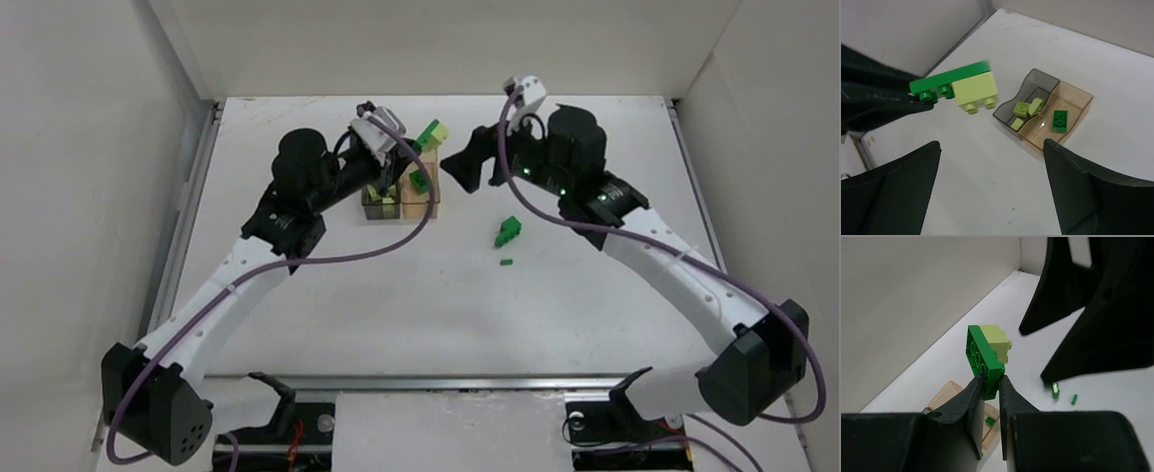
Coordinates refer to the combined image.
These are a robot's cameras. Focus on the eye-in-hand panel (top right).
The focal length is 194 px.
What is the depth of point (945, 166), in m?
0.500
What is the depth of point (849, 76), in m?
0.150
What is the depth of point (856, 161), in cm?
60.3
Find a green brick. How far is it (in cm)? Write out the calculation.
Position in the image: (1059, 121)
Endpoints: (1059, 110), (1059, 132)
Size in the image = 132 − 110 = 22 px
True size ≈ 5.3 cm
Distance from the camera = focal length × true size ÷ size in the image = 194 × 5.3 ÷ 22 = 46.7 cm
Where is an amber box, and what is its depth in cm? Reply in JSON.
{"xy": [1080, 98], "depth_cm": 42.9}
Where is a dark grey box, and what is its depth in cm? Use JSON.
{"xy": [1039, 73], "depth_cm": 47.2}
